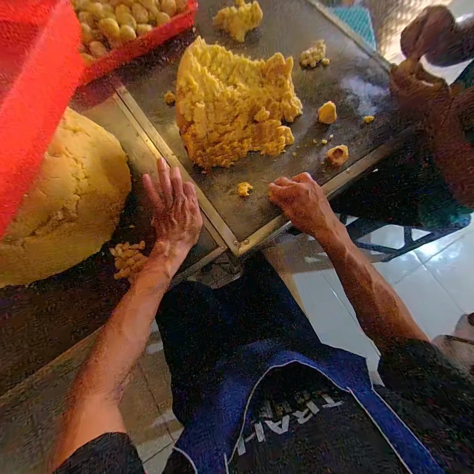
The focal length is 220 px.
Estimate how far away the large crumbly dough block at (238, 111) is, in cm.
44.6
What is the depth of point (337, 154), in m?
0.460
